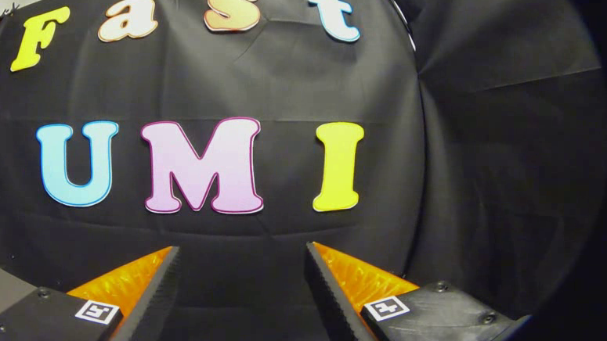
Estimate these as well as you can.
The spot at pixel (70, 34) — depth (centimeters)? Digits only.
48.9

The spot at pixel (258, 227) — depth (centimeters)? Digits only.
71.1

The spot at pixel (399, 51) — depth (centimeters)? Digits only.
82.7

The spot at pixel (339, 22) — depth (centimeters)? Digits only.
76.2

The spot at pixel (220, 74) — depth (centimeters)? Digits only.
66.4

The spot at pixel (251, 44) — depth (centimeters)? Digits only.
68.4

